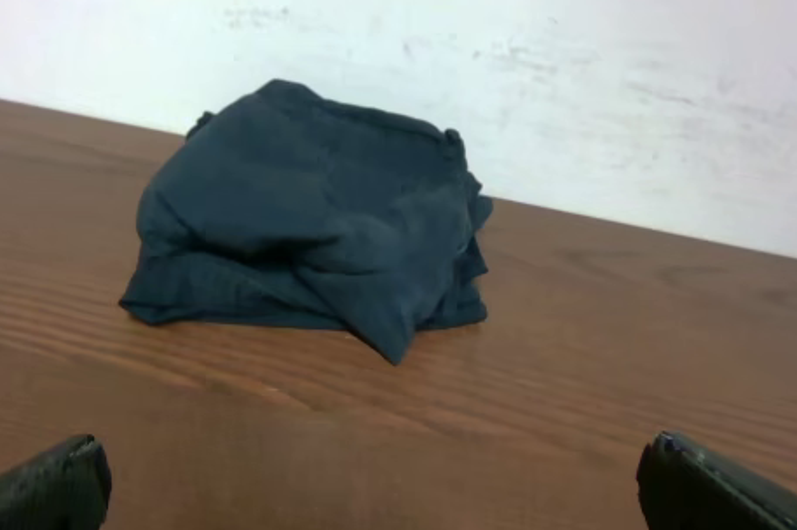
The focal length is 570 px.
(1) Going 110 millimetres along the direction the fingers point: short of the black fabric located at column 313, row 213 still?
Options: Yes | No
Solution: Yes
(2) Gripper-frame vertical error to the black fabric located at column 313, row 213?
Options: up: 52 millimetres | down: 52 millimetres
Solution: down: 52 millimetres
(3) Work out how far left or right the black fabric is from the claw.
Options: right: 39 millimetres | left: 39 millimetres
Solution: left: 39 millimetres
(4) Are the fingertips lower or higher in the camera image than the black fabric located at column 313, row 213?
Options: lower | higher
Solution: lower
